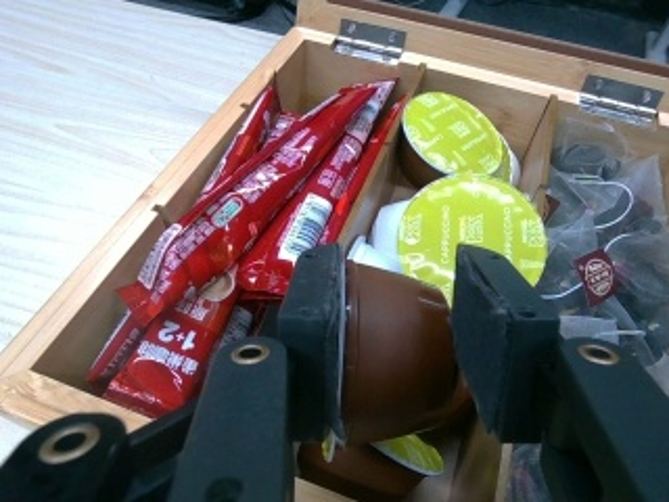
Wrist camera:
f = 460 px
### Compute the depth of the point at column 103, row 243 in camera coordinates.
Roughly 0.165 metres from the viewpoint.

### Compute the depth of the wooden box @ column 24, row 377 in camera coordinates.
Roughly 0.136 metres from the viewpoint.

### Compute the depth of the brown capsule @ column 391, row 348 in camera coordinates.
Roughly 0.092 metres from the viewpoint.

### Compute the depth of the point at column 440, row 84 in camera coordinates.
Roughly 0.243 metres from the viewpoint.

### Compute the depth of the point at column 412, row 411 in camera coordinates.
Roughly 0.096 metres from the viewpoint.

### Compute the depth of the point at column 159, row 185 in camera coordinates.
Roughly 0.183 metres from the viewpoint.

